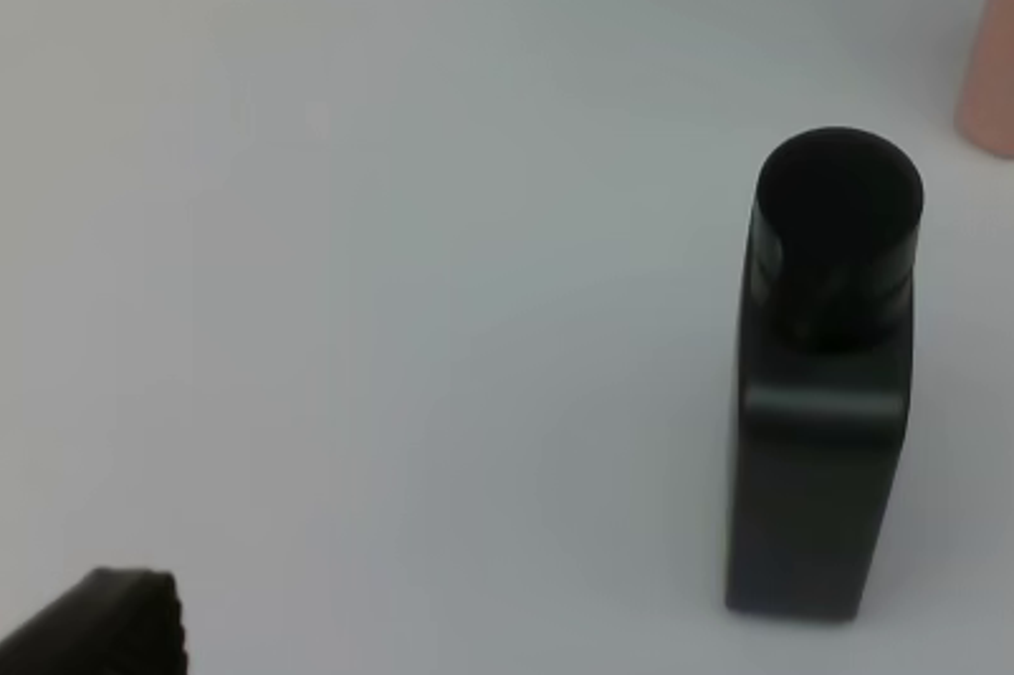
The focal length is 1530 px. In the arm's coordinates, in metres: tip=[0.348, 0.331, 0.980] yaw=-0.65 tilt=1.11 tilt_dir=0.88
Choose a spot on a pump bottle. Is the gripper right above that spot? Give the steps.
Pump bottle: pixel (825, 403)
Where the gripper would land: below the image
Offset right in the image ≈ 0.043 m
Offset up in the image ≈ 0.108 m
Image right, in the arm's axes = (cos(yaw), sin(yaw)) = (cos(-0.65), sin(-0.65)) = (0.796, -0.605)
Image up, in the arm's axes = (-sin(yaw), cos(yaw)) = (0.605, 0.796)
Move = offset right × image right + offset up × image up = 0.043 × (0.796, -0.605) + 0.108 × (0.605, 0.796) = (0.100, 0.060) m
New position = tip + move = (0.348, 0.331) + (0.100, 0.060) = (0.448, 0.391) m
Distance to move = √(0.100² + 0.060²) = 0.117 m
Lined up (within 0.02 m)? 0.117 ≥ 0.02, so no
